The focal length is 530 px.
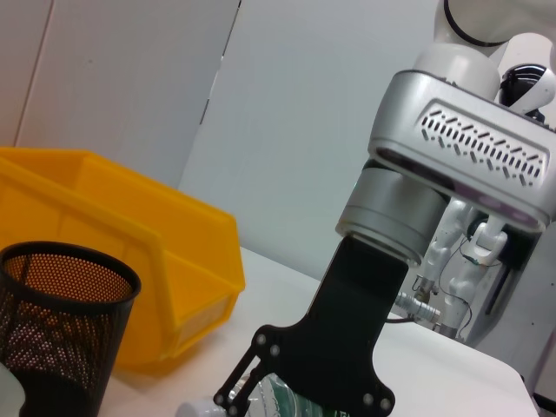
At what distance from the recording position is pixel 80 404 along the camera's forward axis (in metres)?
0.32

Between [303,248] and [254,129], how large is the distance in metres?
0.21

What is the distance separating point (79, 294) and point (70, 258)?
25 millimetres

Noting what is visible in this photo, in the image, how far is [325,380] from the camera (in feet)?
1.10

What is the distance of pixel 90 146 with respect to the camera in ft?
2.03

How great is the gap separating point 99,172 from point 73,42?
0.424 ft

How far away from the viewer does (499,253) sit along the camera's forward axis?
178.9 centimetres

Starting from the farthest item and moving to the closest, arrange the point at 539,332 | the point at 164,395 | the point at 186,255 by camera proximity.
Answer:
1. the point at 539,332
2. the point at 186,255
3. the point at 164,395

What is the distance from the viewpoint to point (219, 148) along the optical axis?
2.873ft

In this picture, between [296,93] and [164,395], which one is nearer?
[164,395]

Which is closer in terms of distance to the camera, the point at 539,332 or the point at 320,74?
the point at 320,74

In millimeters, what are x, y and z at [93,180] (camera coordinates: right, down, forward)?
(-185, -32, 551)

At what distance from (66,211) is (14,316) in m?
0.14

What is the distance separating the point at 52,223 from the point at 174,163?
0.44 meters

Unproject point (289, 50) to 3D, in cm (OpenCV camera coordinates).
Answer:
(2.8, -24.9, 82.3)

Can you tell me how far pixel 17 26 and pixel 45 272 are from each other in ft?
0.77

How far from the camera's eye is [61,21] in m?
0.50

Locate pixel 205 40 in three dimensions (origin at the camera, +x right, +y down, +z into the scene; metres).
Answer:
(-0.097, -0.249, 0.776)

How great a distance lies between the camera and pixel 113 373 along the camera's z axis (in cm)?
41.8

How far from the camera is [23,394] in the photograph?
0.892ft

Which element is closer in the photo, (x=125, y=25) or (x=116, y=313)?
(x=116, y=313)

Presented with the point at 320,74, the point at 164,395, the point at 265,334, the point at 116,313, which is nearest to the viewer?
the point at 116,313

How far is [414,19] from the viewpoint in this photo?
0.77 meters
